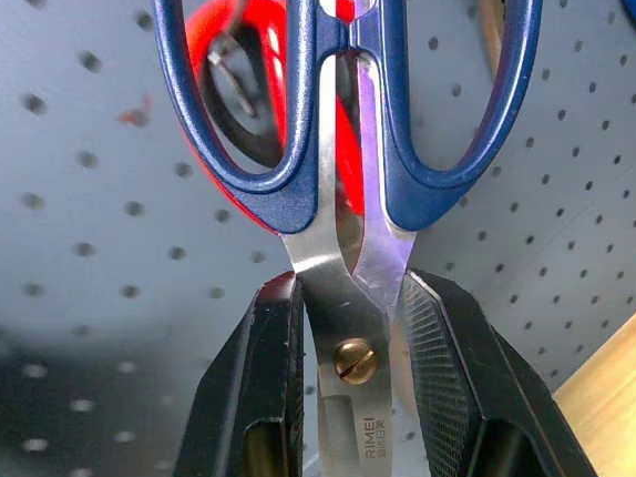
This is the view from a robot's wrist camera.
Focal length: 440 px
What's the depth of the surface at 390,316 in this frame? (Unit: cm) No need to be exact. 10 cm
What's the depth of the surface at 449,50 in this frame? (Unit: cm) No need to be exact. 20 cm
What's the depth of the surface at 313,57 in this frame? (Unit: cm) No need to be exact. 8 cm
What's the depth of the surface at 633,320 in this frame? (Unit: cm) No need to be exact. 29 cm
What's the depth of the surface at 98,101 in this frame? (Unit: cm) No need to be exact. 16 cm
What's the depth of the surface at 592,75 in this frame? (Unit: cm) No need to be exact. 24 cm
